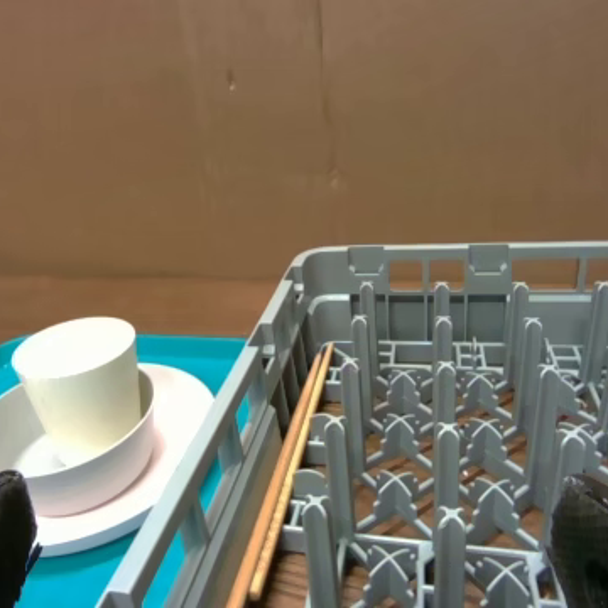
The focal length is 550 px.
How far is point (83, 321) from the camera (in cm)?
38.2
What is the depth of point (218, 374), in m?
0.477
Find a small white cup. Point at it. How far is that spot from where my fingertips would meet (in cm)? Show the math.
Where the fingertips would meet: at (289, 503), depth ≈ 9.5 cm
Small white cup: at (76, 360), depth ≈ 34.1 cm
Forward = object depth - fingertip depth = 34.1 - 9.5 = 24.6 cm
Right of the fingertips ≈ -13.3 cm
Down from the fingertips ≈ 0.2 cm
Total distance = sqrt(forward^2 + right^2 + down^2) = sqrt(24.6^2 + (-13.3)^2 + 0.2^2) = 28.0 cm
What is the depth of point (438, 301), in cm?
43.9
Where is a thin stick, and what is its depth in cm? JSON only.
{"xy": [320, 380], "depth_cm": 41.2}
